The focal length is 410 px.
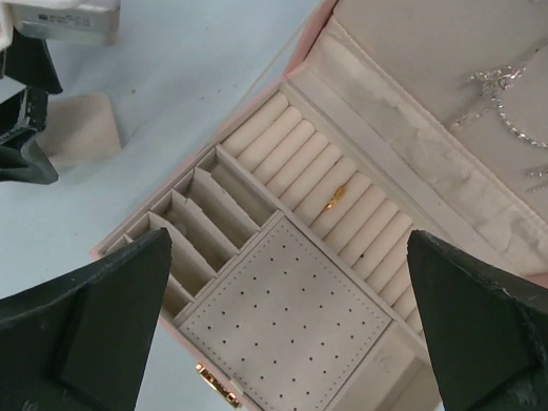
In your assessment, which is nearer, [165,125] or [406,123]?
[406,123]

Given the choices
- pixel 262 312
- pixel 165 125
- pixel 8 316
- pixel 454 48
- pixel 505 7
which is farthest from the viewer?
pixel 165 125

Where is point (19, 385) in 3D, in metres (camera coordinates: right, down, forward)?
(-0.042, 0.030, 0.070)

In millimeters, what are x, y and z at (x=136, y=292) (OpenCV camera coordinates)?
(-39, 25, 119)

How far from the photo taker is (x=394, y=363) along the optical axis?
11.84 inches

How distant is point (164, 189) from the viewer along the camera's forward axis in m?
0.26

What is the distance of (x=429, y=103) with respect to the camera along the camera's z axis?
0.24 meters

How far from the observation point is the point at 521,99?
19.7 centimetres

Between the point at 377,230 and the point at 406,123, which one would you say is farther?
the point at 377,230

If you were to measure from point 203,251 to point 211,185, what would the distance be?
44 mm

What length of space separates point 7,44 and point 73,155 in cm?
13.6

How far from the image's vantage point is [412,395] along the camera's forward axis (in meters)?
0.28

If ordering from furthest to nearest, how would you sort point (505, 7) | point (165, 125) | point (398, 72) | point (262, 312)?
1. point (165, 125)
2. point (262, 312)
3. point (398, 72)
4. point (505, 7)

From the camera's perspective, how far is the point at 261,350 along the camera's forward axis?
0.843 ft

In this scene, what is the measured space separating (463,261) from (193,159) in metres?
0.19

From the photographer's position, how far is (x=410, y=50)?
221mm

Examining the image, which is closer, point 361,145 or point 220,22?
point 361,145

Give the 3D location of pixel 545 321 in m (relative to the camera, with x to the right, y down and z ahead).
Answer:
(0.046, 0.020, 0.068)

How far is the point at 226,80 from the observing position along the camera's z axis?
0.36m

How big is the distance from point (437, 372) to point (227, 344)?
15.7cm

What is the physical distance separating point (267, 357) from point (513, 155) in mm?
188

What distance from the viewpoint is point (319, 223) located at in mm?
283

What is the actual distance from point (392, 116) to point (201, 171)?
0.13 m
